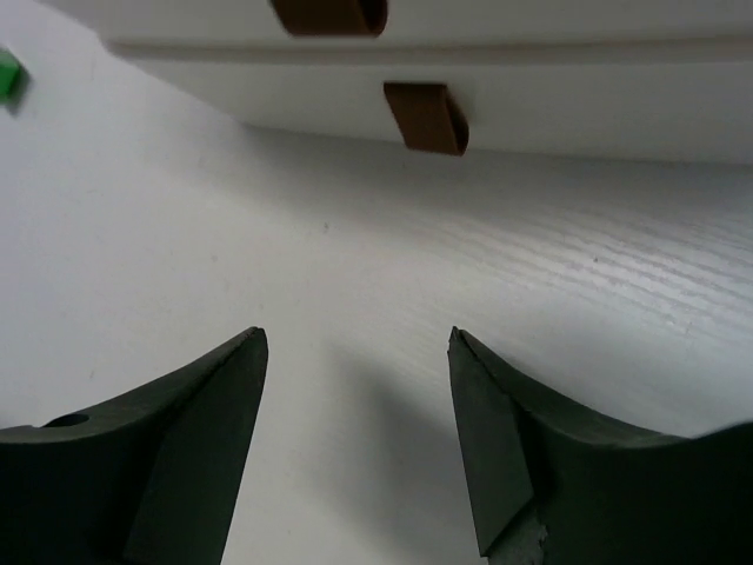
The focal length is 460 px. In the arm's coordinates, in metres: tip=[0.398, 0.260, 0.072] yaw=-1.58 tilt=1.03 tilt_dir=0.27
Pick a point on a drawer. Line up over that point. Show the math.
Drawer: pixel (200, 22)
Spot straight below the gripper: (414, 338)
Error right in the image ≈ -0.031 m
Error up in the image ≈ 0.093 m
Image right, in the arm's axes = (cos(yaw), sin(yaw)) = (cos(-1.58), sin(-1.58)) = (-0.009, -1.000)
Image up, in the arm's axes = (-sin(yaw), cos(yaw)) = (1.000, -0.009)
Move = error right × image right + error up × image up = -0.031 × (-0.009, -1.000) + 0.093 × (1.000, -0.009) = (0.093, 0.030) m
Goal = tip + move = (0.398, 0.260) + (0.093, 0.030) = (0.491, 0.290) m
Length of the move = √(0.093² + 0.030²) = 0.098 m
Lined up to begin with (within 0.02 m)? 0.098 ≥ 0.02, so no
